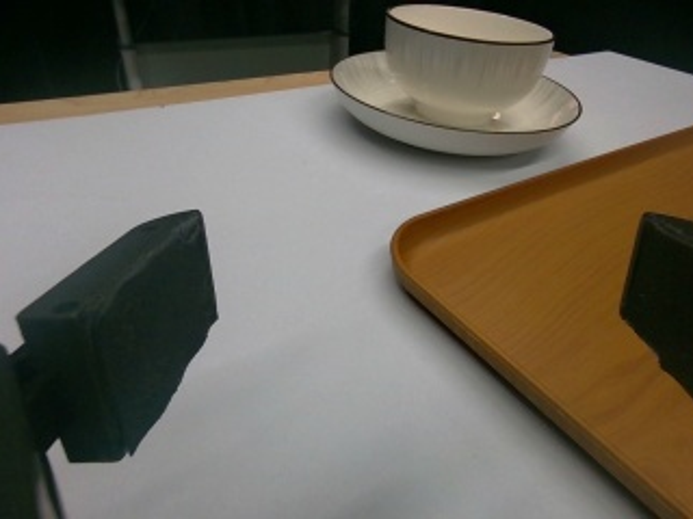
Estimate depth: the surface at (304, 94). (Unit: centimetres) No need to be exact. That's 39cm.
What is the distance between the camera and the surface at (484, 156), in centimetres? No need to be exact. Roughly 31cm from the viewpoint.
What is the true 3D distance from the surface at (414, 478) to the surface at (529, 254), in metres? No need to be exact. Looks like 0.13m.
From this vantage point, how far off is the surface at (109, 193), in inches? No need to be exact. About 10in from the camera.
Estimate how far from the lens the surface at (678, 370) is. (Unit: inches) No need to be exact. It's about 3in away.
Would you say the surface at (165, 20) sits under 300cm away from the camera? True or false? True.
